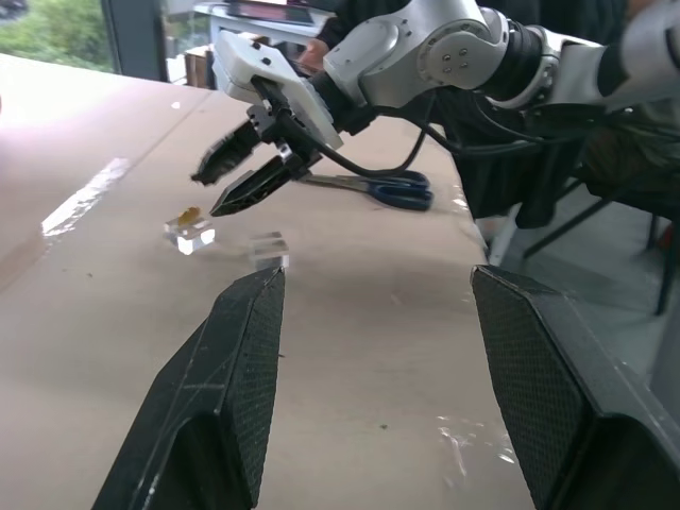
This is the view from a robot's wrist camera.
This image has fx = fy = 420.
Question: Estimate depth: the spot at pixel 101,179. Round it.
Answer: 42 centimeters

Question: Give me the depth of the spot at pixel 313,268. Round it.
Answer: 35 centimeters

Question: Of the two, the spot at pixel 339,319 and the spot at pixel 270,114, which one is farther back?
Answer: The spot at pixel 339,319

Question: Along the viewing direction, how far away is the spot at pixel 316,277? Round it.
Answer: 34 centimeters

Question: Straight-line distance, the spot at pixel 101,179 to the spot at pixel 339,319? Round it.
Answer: 29 centimeters

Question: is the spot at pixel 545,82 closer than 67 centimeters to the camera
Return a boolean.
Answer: True

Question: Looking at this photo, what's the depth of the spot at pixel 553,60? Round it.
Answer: 31 centimeters

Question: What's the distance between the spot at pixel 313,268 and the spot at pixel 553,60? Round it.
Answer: 24 centimeters

